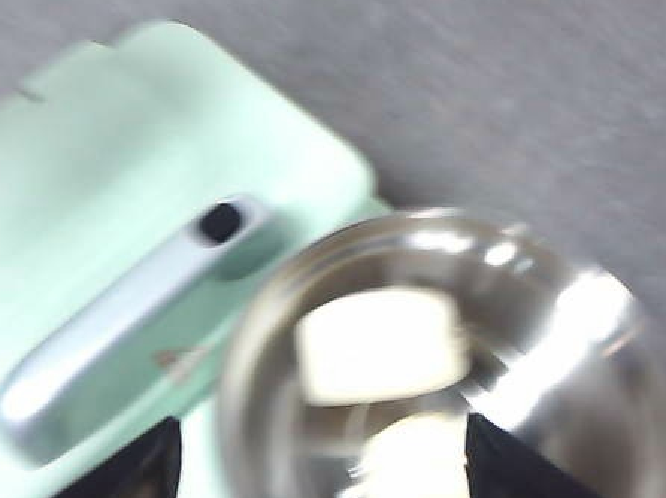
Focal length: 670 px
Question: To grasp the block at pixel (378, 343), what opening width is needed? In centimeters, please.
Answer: 4.2

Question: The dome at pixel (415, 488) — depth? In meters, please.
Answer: 0.230

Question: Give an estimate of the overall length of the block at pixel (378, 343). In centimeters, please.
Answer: 6.8

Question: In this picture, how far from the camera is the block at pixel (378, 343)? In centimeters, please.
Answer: 24.7

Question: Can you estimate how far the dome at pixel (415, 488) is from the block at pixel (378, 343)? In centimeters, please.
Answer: 5.2

